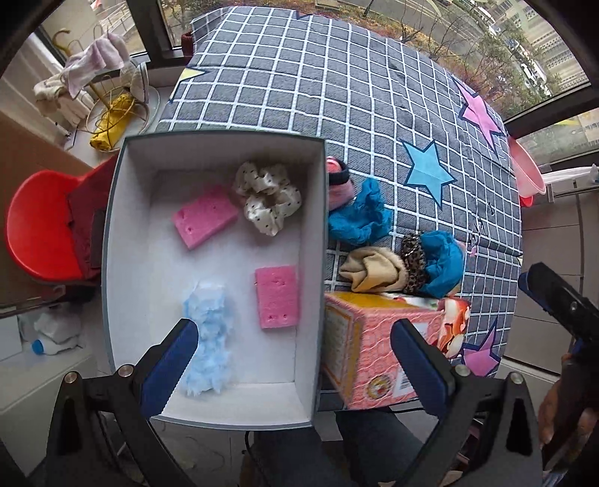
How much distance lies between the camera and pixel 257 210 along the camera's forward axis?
24.0cm

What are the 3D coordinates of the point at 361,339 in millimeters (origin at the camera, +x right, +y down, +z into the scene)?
(47, 58, 149)

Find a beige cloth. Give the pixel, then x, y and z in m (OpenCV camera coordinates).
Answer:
(374, 269), at (0.095, 0.016, 0.260)

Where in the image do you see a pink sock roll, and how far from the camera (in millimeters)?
(337,187), 254 millimeters

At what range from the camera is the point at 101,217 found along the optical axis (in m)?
0.452

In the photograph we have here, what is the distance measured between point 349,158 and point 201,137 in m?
0.209

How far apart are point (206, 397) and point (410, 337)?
9.64 inches

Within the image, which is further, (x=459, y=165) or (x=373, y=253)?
(x=459, y=165)

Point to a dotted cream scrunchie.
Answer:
(267, 196)

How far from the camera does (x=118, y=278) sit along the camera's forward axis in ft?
0.603

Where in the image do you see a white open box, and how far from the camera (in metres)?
(124, 224), 0.192 metres

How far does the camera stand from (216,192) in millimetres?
255

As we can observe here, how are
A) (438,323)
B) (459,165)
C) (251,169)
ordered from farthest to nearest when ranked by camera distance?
(459,165), (251,169), (438,323)

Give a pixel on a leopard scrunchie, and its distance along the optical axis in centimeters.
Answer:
(413, 262), 27.6 centimeters

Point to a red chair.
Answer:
(40, 228)

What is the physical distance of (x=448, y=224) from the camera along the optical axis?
332mm

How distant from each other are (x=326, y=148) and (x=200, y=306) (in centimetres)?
20.0

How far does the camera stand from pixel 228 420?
185 mm

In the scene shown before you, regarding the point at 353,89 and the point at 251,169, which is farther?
the point at 353,89

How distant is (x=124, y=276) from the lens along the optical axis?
197 mm

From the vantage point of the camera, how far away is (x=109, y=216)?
0.162 m

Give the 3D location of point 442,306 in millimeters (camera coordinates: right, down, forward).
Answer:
(198, 67, 256)

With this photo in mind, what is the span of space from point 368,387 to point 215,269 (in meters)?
0.213
